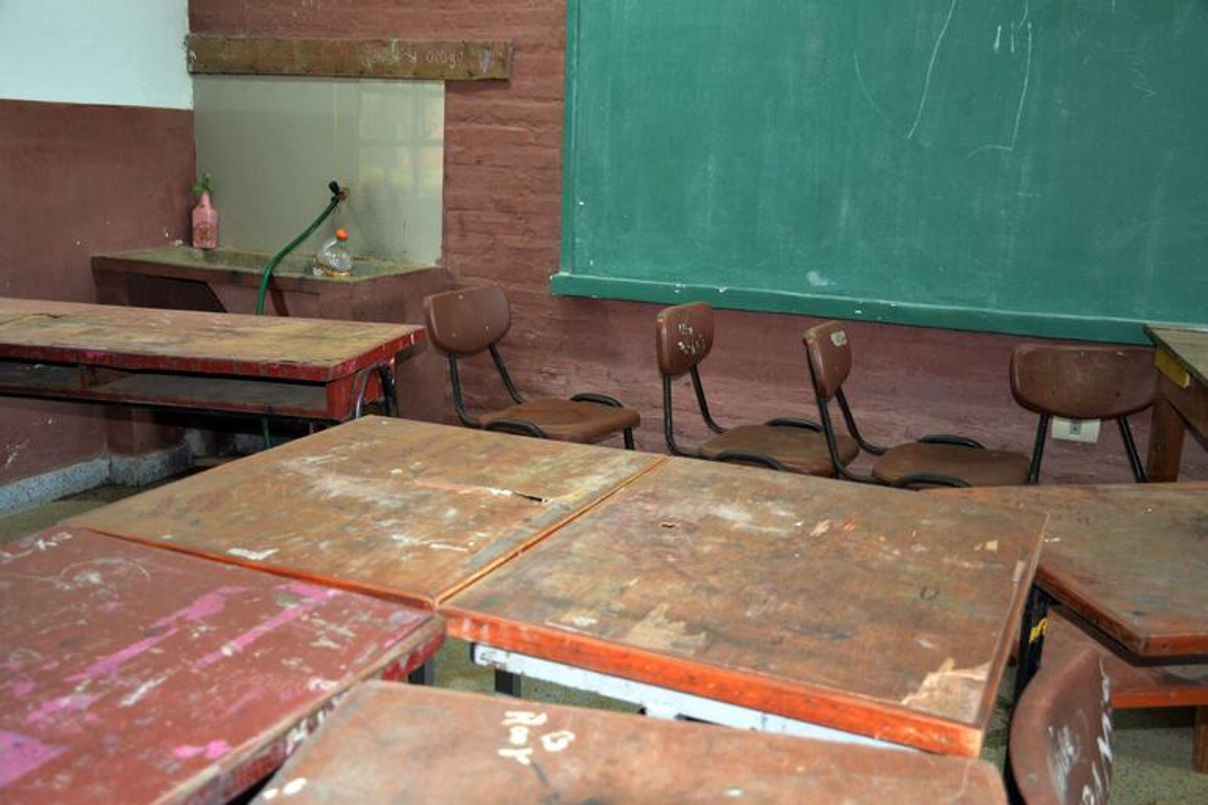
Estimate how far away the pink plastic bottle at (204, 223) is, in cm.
447.7
